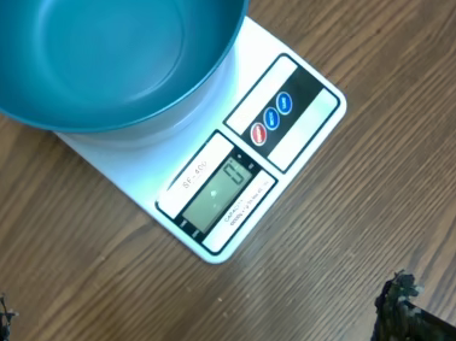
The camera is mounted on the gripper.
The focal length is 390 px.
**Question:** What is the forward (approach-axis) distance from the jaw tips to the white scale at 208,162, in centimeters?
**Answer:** 17.3 centimeters.

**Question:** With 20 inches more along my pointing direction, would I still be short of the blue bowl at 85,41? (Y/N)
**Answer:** N.

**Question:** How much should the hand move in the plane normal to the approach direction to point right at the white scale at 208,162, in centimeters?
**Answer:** Right by 1.0 centimeters and down by 3.6 centimeters.

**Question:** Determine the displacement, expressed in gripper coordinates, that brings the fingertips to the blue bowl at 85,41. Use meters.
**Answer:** Left by 0.073 meters, up by 0.039 meters and forward by 0.205 meters.

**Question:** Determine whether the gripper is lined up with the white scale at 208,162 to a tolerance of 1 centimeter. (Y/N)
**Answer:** N.

